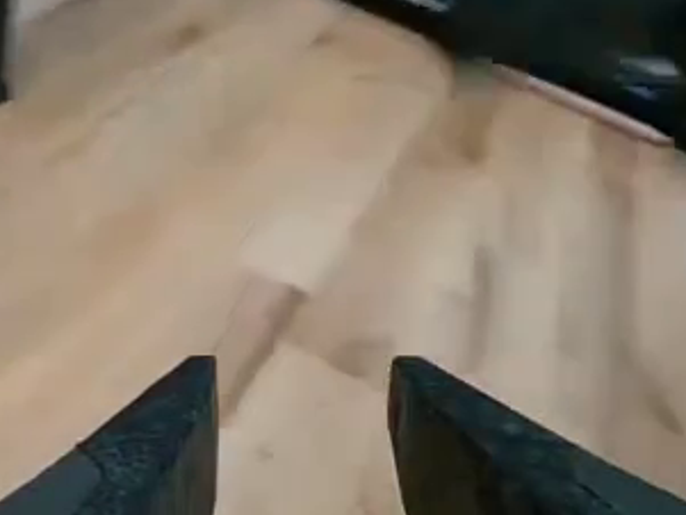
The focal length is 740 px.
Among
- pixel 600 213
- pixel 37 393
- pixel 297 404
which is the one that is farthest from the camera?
pixel 600 213

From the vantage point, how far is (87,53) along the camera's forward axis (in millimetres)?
388

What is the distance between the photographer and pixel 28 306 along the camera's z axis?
9.67 inches

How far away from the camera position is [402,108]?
460 millimetres

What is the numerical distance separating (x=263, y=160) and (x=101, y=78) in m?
0.097

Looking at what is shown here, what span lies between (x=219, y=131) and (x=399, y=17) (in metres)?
0.244

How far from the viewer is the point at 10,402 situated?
0.216 m

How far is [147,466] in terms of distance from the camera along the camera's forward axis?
0.224ft

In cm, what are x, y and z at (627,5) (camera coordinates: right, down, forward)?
(5.8, -5.2, 16.2)

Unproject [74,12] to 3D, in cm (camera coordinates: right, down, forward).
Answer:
(-15.8, -14.4, 41.6)

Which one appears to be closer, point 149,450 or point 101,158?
point 149,450

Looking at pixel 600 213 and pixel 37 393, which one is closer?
pixel 37 393

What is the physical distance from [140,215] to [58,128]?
67 mm

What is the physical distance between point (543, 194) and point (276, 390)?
0.773ft

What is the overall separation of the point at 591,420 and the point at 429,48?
32.8cm

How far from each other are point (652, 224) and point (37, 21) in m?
0.369

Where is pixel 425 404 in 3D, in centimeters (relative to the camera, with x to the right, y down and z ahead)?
(1.0, 1.8, 9.2)

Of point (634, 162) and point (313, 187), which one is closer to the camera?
point (313, 187)

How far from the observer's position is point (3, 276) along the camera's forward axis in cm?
25.1

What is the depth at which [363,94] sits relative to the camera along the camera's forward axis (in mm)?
457

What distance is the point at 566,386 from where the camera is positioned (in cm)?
31.5

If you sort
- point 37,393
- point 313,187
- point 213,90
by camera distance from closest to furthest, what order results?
point 37,393
point 313,187
point 213,90

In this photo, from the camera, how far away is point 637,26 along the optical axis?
0.548ft
